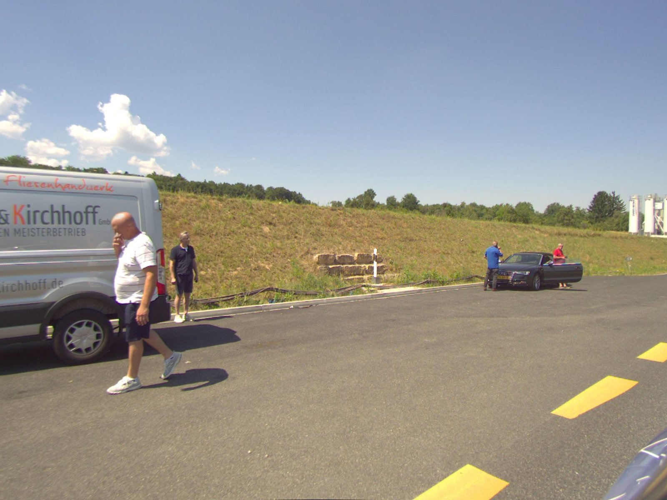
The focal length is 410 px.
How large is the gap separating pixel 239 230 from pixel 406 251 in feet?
26.4

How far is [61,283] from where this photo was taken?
5.15 m

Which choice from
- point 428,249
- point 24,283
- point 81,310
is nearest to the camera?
point 24,283

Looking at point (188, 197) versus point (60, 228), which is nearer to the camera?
point (60, 228)

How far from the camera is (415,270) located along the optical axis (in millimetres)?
17453

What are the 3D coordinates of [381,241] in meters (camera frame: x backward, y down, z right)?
(-18.70, -0.35, 2.16)

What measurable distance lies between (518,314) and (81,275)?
8.63 metres

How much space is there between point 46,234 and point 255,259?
8.34 metres

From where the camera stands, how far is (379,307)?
34.1 ft

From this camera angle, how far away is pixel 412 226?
21830 millimetres

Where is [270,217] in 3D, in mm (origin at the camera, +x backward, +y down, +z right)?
(-16076, -1216, -2475)

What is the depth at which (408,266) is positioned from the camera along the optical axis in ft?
56.7

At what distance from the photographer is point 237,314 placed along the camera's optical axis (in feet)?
30.3

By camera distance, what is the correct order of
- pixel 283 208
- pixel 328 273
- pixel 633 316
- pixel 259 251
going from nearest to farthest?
pixel 633 316, pixel 259 251, pixel 328 273, pixel 283 208

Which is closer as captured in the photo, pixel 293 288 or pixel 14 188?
pixel 14 188

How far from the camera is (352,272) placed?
1639 centimetres

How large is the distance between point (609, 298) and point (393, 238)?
29.8 feet

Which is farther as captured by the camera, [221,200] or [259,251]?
[221,200]

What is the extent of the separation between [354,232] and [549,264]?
773cm

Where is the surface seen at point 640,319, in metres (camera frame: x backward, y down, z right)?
(-8.76, 1.39, 6.34)

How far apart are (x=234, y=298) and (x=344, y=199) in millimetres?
11158

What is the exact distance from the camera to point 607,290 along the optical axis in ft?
49.1

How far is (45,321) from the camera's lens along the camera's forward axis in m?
5.28
